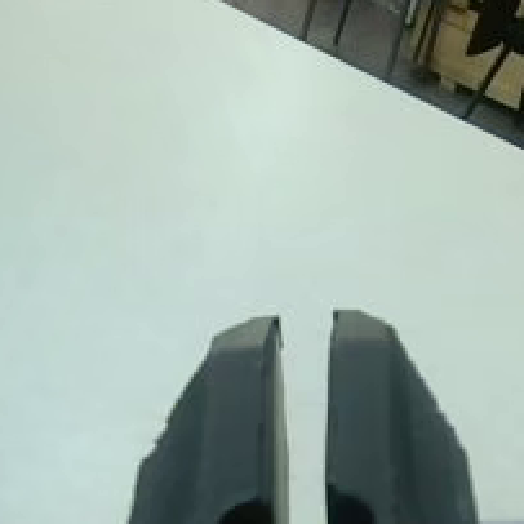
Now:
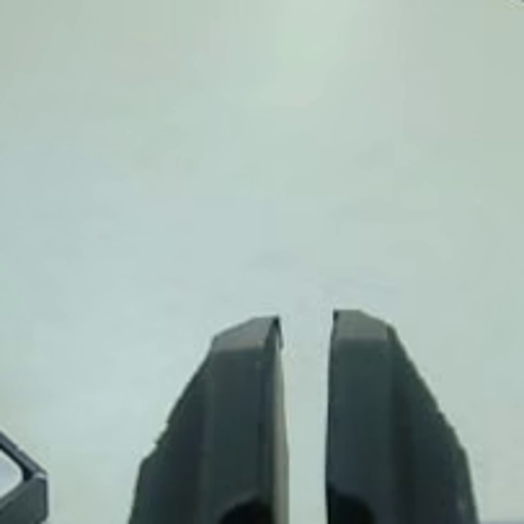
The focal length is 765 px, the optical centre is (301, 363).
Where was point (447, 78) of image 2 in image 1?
[393, 199]
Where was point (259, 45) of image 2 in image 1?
[217, 174]
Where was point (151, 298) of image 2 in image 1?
[117, 432]
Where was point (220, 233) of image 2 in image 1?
[182, 363]
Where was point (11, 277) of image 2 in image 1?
out of view
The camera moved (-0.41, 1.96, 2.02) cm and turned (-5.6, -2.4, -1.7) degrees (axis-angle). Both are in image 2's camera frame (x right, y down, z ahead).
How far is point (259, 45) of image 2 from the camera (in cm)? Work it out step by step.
In image 1: (217, 174)
Lens distortion: small
Without the rotation = (217, 174) rotated by (5.6, 2.4, 1.7) degrees = (254, 91)
Disparity in y = 91 - 45 = 46 px
Pixels from centre = 91 - 363 = -272 px
Depth = (focal length * move down - pixels from centre * move ahead) / disparity = (765 * 1.96 - (-272) * 2.02) / 46 = (1499.4 - (-549.44)) / 46 = 2048.84 / 46 = 44.5 cm
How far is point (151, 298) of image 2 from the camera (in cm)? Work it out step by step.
In image 1: (117, 432)
Lens distortion: small
Without the rotation = (117, 432) rotated by (5.6, 2.4, 1.7) degrees = (150, 352)
Disparity in y = 352 - 298 = 54 px
Pixels from centre = 352 - 363 = -11 px
Depth = (focal length * move down - pixels from centre * move ahead) / disparity = (765 * 1.96 - (-11) * 2.02) / 54 = (1499.4 - (-22.22)) / 54 = 1521.62 / 54 = 28.2 cm
